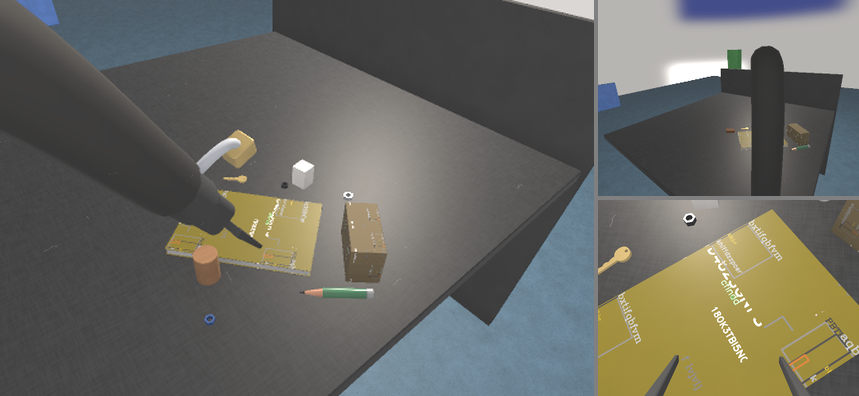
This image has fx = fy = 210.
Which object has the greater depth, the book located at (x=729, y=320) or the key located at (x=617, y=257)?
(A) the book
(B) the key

(B)

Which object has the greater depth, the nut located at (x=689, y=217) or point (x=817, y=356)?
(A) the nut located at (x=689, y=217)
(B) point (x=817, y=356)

(A)

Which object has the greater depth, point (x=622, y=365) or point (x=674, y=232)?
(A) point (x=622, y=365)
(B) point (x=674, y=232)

(B)

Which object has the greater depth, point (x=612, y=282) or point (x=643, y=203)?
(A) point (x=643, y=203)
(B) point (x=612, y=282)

(A)

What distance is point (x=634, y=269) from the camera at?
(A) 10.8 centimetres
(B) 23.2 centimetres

(B)

